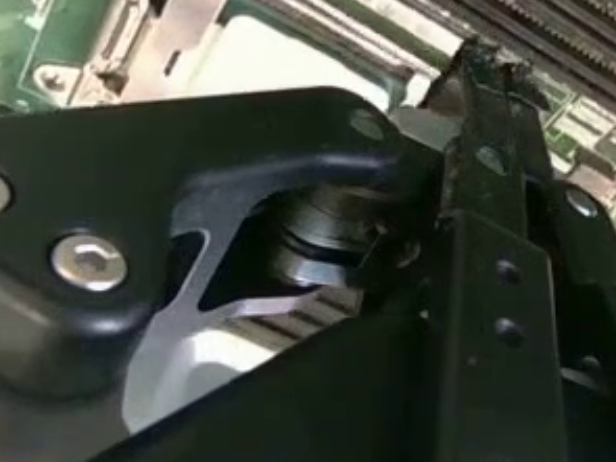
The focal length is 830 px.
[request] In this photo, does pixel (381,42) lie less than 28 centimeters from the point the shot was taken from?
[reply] yep
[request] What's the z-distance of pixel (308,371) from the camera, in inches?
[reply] 3.1 inches
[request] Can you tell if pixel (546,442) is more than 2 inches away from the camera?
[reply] yep
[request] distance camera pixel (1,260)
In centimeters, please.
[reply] 7.1 centimeters
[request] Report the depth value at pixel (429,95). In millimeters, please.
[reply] 155 millimeters
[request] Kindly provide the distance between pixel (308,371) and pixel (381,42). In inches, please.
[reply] 4.3 inches
